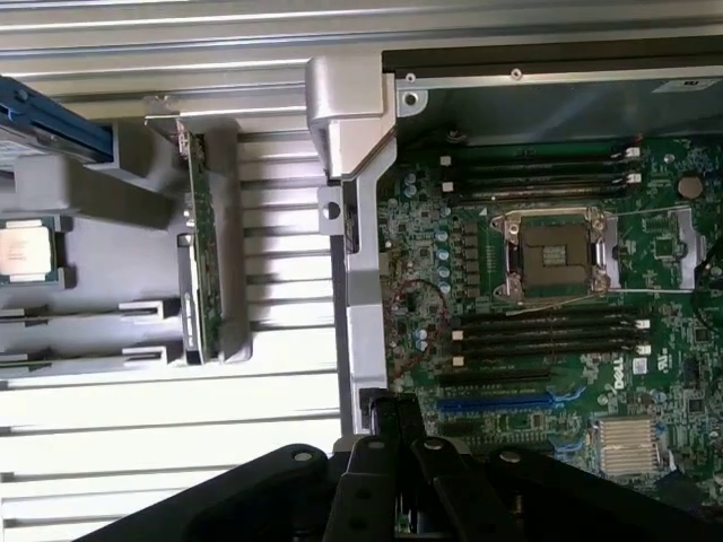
i need the depth for the square silver processor chip seen at (25, 251)
Use inches.
=> roughly 13.9 in
Quick one: depth of the processor socket seen at (554, 254) in inches?
=> roughly 14.1 in
Guess how far the ram seen at (88, 316) is from the lens. Use inches.
=> roughly 14.2 in
At what distance from the camera does the spot at pixel (160, 347) appear in inches?
=> roughly 13.7 in
does the spot at pixel (440, 294) sit further than 24 in away from the lens
Yes or no?
=> no
More than 20 in between the camera and the spot at pixel (477, 328)? Yes or no?
=> no
The spot at pixel (311, 80) or the spot at pixel (19, 488): which one is farther away from the camera?
=> the spot at pixel (19, 488)
What's the depth of the spot at pixel (671, 121) in this frame in inches?
=> roughly 12.4 in
